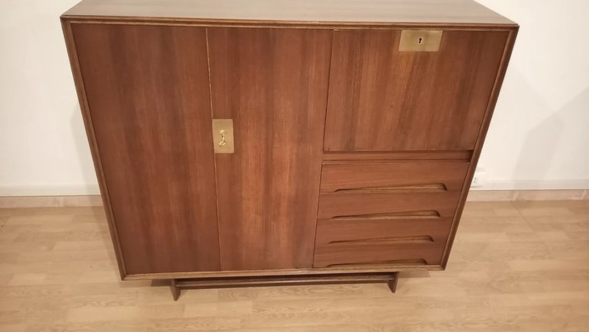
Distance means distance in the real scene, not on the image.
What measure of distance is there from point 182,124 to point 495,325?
140 centimetres

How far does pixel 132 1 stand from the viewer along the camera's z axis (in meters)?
1.22

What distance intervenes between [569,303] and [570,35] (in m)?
1.18

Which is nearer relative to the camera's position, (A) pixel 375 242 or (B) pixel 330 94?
(B) pixel 330 94

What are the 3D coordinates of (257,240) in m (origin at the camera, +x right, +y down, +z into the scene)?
(-0.13, 0.27, 1.49)

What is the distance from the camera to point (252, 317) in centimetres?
161

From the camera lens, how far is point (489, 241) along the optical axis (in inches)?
80.4

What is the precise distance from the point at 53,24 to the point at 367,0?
1.25 meters

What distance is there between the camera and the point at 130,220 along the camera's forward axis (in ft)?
4.59

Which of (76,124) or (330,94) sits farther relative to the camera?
(76,124)

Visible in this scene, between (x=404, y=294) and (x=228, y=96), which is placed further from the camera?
(x=404, y=294)

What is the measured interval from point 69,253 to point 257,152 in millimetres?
1145

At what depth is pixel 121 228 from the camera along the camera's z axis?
55.6 inches

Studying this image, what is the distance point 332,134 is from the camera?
127 centimetres

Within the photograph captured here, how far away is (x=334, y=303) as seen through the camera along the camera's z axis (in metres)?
1.68

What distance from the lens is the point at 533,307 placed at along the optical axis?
1700mm

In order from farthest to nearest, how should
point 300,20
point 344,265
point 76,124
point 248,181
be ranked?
point 76,124 > point 344,265 > point 248,181 > point 300,20

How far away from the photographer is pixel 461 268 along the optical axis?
1.87 metres

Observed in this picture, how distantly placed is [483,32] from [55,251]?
1.91 m

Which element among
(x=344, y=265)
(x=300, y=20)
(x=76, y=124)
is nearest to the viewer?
(x=300, y=20)

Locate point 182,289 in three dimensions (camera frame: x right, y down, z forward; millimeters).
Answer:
(-461, 511, 1708)

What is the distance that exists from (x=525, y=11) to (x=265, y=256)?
60.3 inches

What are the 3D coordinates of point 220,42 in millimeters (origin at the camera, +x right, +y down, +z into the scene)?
(-198, -330, 1103)
